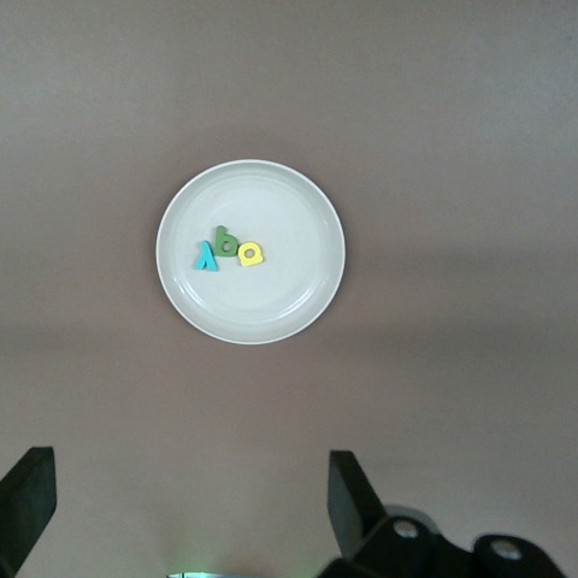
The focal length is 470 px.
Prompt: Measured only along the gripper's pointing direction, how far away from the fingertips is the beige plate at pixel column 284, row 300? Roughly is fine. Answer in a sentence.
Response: Moving straight along its axis, the tool tip reaches the level of the beige plate at pixel column 284, row 300 after 36 cm.

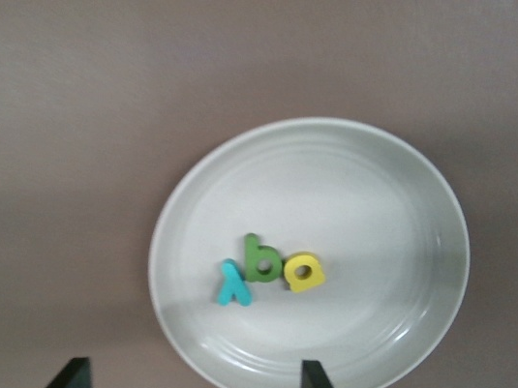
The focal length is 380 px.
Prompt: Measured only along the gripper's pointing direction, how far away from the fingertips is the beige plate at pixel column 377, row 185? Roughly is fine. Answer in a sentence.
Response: Moving straight along its axis, the tool tip reaches the level of the beige plate at pixel column 377, row 185 after 8 cm.

